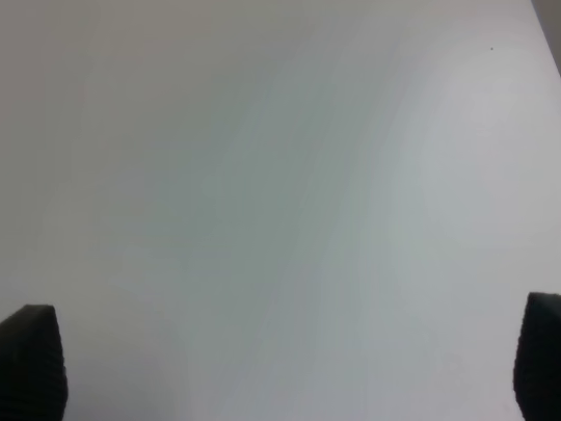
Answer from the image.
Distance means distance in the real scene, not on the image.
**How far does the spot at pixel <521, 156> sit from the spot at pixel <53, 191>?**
About 299mm, straight-line.

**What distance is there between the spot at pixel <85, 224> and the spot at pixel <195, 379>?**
Best guess: 108mm.

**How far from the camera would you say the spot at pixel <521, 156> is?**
That's 428mm.

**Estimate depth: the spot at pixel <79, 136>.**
Roughly 381mm from the viewpoint.

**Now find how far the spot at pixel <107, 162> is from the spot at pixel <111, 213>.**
Roughly 34mm.

